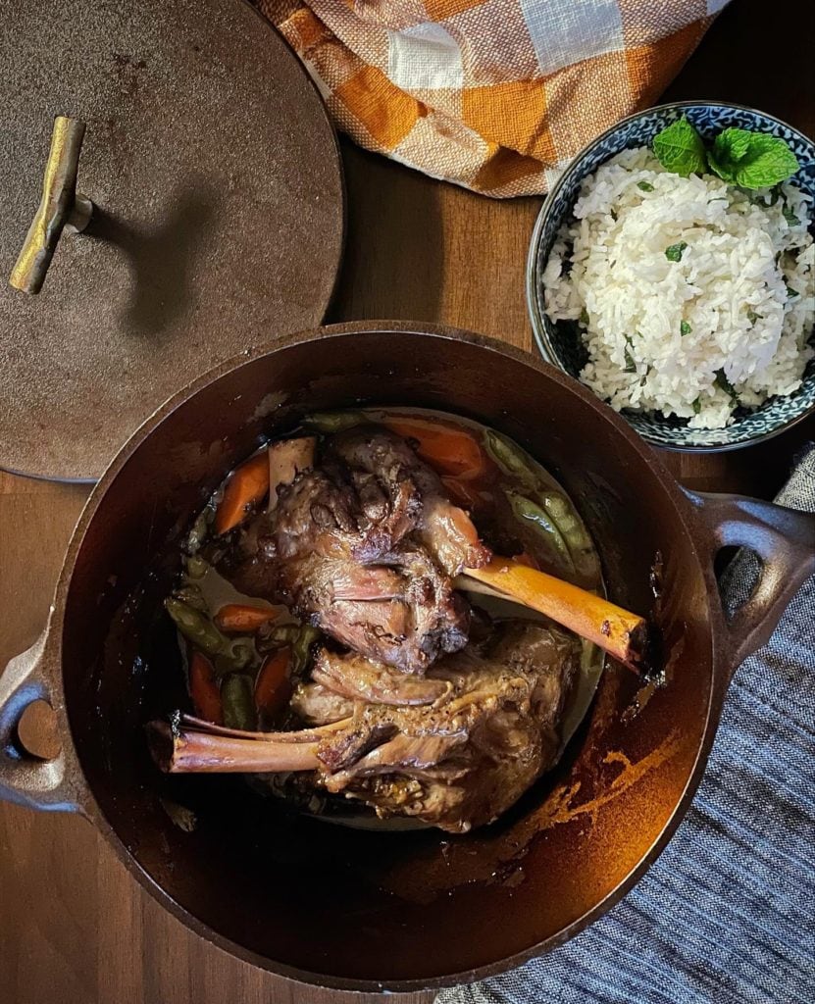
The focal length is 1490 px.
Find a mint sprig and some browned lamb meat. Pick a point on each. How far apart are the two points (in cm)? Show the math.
Mint sprig: at (726, 155), depth ~ 60.4 cm
Browned lamb meat: at (411, 728), depth ~ 57.2 cm
Gap in the image plane ~ 26.1 cm
Depth gap = 60.4 - 57.2 = 3.2 cm
Total distance = sqrt(gap in the image plane**2 + depth gap**2) = sqrt(26.1**2 + 3.2**2) = 26.3 cm
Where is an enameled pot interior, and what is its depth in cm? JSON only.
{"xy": [324, 863], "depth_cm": 62.2}
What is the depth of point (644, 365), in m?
0.614
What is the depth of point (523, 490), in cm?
63.7
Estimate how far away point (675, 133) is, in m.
0.593
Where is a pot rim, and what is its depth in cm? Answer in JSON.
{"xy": [615, 426], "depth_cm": 53.6}
